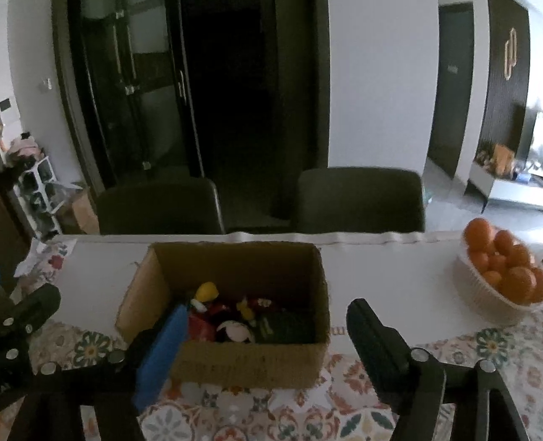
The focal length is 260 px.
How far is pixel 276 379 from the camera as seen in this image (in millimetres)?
273

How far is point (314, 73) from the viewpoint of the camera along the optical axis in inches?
44.52

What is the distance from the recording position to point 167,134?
55.05 inches

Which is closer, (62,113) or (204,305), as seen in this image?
(204,305)

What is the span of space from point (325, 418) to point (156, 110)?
5.127 feet

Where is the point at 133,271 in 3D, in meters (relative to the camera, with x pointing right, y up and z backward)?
(-0.302, -0.109, -0.503)

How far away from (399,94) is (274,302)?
4.033 ft

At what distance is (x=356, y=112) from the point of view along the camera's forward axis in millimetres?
1168

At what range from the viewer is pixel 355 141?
1261 millimetres

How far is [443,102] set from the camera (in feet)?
7.806

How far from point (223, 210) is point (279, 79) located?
92.9cm

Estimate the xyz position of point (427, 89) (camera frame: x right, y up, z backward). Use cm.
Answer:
(81.5, 70.0, -105.1)

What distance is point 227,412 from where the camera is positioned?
0.905ft

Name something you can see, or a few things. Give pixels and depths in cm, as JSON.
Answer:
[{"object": "open cardboard box", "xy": [250, 355], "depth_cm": 22.8}, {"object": "patterned mat", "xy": [283, 428], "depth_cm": 25.6}]

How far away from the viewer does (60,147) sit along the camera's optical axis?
4.152ft

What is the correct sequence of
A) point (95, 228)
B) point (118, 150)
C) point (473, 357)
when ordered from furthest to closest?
point (95, 228), point (118, 150), point (473, 357)

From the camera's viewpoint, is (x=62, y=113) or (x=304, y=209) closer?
(x=304, y=209)
